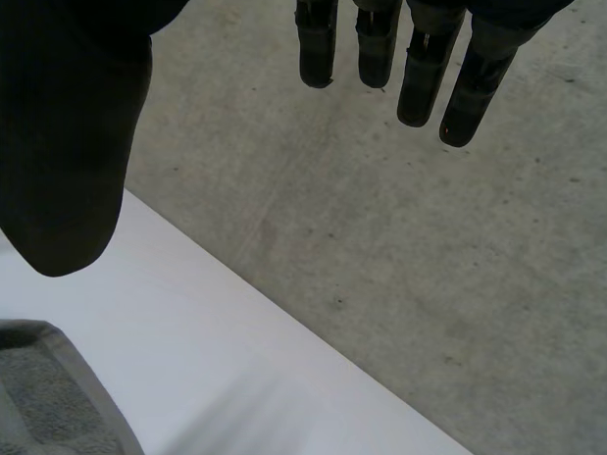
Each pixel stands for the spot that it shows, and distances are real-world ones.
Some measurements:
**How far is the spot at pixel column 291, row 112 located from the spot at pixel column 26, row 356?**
53.8 centimeters

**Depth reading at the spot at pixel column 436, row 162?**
62.9 centimeters

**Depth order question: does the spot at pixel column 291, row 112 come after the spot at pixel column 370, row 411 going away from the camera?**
Yes

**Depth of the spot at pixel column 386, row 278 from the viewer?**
66.6 centimeters

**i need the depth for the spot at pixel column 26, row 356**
32.2 centimeters

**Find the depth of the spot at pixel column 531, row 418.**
61.1 centimeters

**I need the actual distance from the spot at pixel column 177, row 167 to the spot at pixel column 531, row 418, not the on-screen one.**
76.9 centimeters

